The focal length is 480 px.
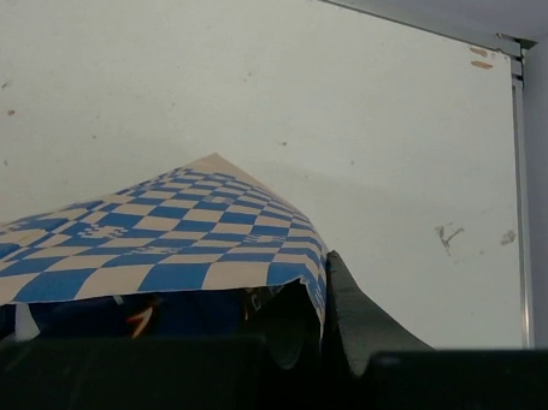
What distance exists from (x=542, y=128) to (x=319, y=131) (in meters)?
0.30

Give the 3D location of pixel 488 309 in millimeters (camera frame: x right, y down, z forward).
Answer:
(230, 113, 488)

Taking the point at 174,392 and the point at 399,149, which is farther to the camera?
the point at 399,149

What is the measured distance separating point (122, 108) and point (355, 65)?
25.4 centimetres

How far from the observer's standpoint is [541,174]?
55.6 centimetres

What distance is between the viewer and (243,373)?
39 millimetres

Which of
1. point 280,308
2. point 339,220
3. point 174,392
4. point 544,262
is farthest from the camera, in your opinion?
point 544,262

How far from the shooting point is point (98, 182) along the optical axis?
44.0 centimetres

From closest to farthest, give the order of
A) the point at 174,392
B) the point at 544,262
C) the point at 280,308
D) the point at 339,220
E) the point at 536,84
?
1. the point at 174,392
2. the point at 280,308
3. the point at 339,220
4. the point at 544,262
5. the point at 536,84

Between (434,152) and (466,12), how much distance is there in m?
0.20

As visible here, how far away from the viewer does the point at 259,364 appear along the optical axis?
4.1 cm

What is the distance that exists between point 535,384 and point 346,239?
0.45m

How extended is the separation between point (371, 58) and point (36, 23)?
343 mm

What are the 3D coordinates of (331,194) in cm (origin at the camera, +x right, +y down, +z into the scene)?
(6.0, -1.1, 48.4)

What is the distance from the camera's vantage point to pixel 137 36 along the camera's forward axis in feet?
1.59

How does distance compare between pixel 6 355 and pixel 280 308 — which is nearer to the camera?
pixel 6 355

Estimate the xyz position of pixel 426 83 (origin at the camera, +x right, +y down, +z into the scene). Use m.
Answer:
(0.182, -0.145, 0.545)

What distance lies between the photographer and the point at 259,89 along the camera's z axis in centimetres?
49.7

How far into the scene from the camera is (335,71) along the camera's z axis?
0.52 meters

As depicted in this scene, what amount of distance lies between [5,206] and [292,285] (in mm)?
382

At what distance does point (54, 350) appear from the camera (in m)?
0.04

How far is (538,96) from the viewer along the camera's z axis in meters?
0.59

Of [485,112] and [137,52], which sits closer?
[137,52]
